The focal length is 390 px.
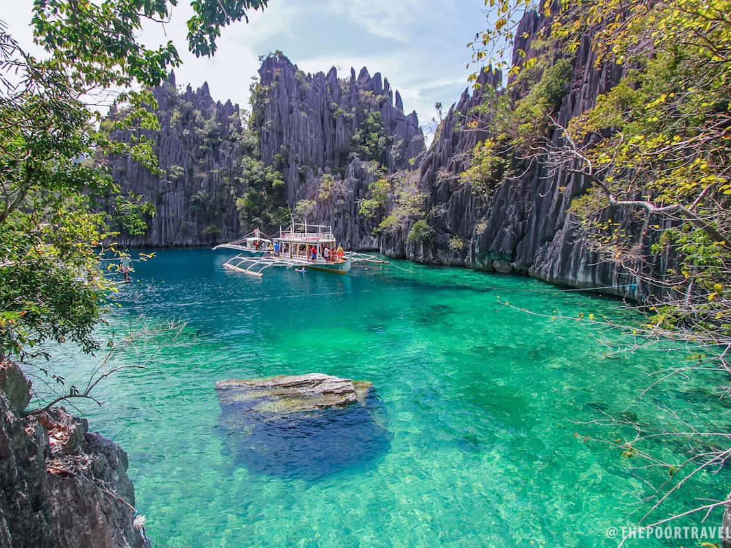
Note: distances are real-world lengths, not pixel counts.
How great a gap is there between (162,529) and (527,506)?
5548 millimetres

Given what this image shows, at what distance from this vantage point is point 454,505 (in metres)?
6.24

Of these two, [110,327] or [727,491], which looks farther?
[110,327]

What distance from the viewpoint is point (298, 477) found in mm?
6783

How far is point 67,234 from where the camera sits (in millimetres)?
6065

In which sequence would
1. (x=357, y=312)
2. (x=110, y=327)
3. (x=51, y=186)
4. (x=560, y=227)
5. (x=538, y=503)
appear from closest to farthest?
1. (x=51, y=186)
2. (x=538, y=503)
3. (x=110, y=327)
4. (x=357, y=312)
5. (x=560, y=227)

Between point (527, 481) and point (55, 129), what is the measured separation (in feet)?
28.5

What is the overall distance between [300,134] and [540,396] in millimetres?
56960

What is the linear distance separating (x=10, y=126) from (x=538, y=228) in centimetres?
2654

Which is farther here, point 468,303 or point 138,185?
point 138,185

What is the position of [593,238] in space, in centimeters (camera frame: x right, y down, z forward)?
(1107, -175, 1934)

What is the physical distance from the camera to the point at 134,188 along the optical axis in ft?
192

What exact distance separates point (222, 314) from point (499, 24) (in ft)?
57.7

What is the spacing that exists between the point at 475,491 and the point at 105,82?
8.98 m

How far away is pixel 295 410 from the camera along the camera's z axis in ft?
29.2

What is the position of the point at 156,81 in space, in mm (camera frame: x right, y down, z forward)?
(-3327, -3065, 5988)

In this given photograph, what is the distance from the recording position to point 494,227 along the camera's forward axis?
1170 inches

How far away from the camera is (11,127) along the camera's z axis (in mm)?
4364

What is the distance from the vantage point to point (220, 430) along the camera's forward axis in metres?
8.08

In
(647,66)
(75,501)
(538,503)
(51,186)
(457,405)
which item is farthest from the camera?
(647,66)

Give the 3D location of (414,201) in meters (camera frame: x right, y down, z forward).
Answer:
(4.74, -7.03, 37.83)

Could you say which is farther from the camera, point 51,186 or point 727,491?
point 727,491

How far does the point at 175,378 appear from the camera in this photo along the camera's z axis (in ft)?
35.3
